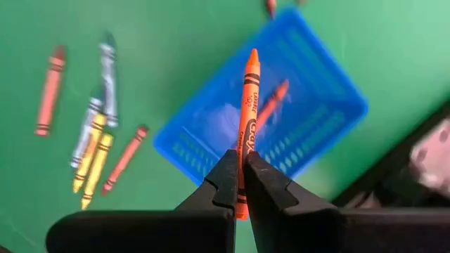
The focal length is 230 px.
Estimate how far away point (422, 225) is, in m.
0.04
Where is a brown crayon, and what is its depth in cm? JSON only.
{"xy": [141, 133], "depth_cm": 23.4}
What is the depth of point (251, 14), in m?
0.22
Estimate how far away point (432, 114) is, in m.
0.26
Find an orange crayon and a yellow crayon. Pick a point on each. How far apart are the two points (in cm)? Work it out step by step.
Orange crayon: pixel (58, 57), depth ≈ 21.3 cm
Yellow crayon: pixel (99, 121), depth ≈ 22.7 cm
Gap across the image ≈ 6.8 cm
Depth gap = 22.7 - 21.3 = 1.4 cm
Total distance = √(gap across the image² + depth gap²) = √(6.8² + 1.4²) = 6.9 cm
